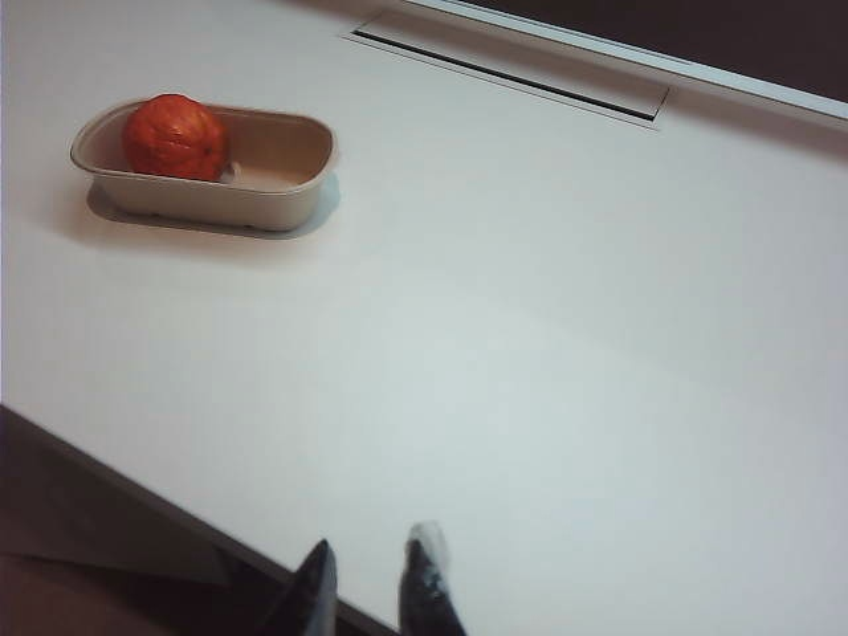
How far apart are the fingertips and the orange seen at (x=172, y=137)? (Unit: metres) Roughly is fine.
0.41
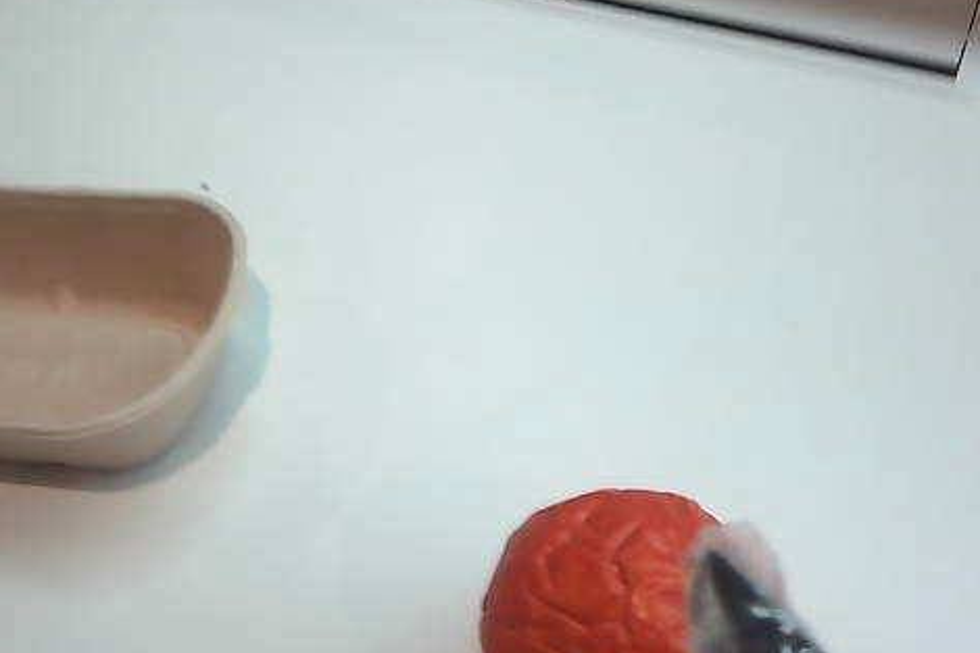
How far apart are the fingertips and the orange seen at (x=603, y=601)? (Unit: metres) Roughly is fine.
0.14
